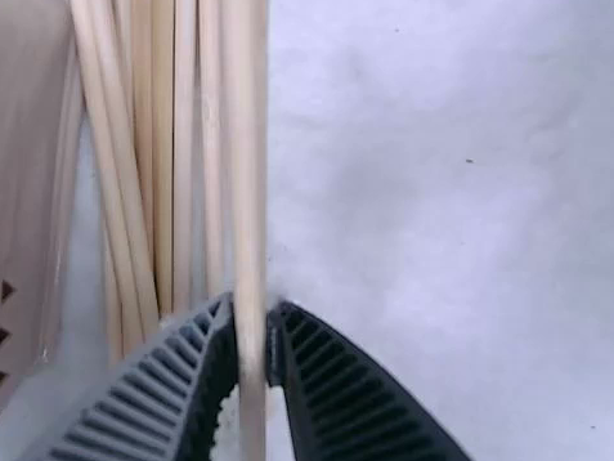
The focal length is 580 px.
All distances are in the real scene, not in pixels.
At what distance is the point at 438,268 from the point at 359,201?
39 mm

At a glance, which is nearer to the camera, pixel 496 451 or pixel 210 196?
pixel 210 196

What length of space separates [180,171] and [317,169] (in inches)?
1.74

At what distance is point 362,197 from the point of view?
19.5 centimetres

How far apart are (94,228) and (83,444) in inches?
4.54

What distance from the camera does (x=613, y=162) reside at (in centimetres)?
19.1

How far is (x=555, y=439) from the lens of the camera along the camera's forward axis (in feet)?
0.802

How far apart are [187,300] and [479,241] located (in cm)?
10.0

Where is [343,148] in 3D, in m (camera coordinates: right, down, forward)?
(0.011, -0.026, 0.186)

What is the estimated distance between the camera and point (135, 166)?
6.80 inches

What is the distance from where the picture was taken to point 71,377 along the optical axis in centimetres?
22.0

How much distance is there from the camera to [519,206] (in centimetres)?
19.8

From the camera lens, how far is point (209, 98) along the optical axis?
16.3 centimetres

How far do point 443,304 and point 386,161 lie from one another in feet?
0.200

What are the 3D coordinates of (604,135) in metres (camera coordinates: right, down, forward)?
(0.091, -0.029, 0.186)

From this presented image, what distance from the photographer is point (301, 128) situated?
0.595 ft

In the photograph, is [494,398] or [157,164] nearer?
[157,164]

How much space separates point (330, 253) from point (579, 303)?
9.0cm

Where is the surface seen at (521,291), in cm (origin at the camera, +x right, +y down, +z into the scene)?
(7.5, 2.1, 21.4)

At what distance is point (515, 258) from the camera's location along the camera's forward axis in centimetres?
20.8
